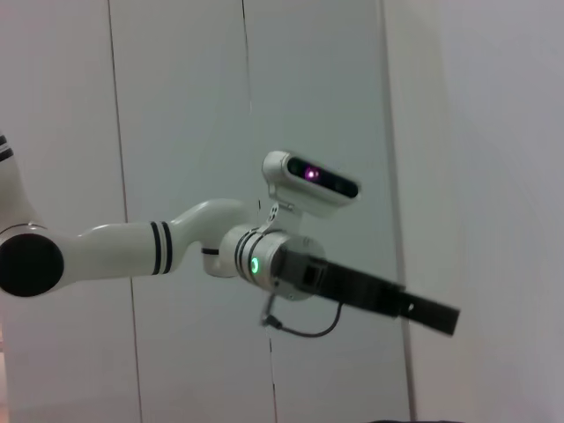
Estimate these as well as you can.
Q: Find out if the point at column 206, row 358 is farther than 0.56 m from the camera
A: yep
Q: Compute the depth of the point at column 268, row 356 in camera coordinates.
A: ~1.41 m
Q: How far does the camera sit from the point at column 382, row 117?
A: ~1.40 m
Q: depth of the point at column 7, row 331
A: ~1.38 m
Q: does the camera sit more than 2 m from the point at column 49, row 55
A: nope
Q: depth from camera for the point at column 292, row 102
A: ~1.40 m
